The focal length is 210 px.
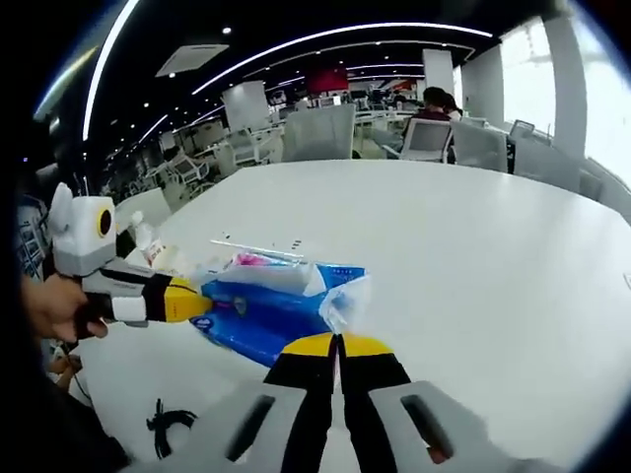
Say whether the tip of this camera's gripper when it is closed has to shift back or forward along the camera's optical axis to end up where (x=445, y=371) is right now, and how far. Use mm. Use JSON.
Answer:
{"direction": "forward", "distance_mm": 57}

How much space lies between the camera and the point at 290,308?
127 millimetres

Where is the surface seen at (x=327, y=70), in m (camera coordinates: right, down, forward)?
(-0.109, -2.650, 2.452)

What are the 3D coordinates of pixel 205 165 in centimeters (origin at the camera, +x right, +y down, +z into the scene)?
(-255.5, -148.7, 335.1)

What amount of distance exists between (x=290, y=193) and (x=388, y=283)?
0.456 metres

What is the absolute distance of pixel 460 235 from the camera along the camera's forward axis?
37.4 cm

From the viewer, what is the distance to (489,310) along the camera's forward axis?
23.2 cm

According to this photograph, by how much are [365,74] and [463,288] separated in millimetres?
6049

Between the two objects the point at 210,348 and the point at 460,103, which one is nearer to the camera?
the point at 210,348

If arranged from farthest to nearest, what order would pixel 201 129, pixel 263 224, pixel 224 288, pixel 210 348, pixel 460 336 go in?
pixel 201 129
pixel 263 224
pixel 210 348
pixel 460 336
pixel 224 288

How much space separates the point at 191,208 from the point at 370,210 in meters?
0.723

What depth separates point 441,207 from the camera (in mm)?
466

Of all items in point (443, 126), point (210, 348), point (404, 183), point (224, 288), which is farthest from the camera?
point (443, 126)

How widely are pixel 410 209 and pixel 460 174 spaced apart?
0.363m

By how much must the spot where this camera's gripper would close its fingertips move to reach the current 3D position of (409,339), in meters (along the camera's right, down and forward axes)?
(0.083, 0.070, 0.102)

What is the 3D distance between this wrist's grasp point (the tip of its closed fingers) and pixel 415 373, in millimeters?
144

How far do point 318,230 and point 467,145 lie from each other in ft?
4.218

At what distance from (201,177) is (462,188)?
416.8cm

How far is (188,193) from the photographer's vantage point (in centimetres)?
336.1

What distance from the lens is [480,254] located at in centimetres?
32.3

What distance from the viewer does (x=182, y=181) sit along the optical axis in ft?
10.612

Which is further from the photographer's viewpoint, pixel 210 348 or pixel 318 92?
pixel 318 92

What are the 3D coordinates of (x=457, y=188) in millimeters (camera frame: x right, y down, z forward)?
(375, -157, 543)

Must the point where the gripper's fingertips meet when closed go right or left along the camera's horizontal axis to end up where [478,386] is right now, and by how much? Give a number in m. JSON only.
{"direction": "right", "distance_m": 0.158}

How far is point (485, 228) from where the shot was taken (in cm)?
38.0

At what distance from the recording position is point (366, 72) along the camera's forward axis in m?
4.193

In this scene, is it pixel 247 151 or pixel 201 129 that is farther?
pixel 201 129
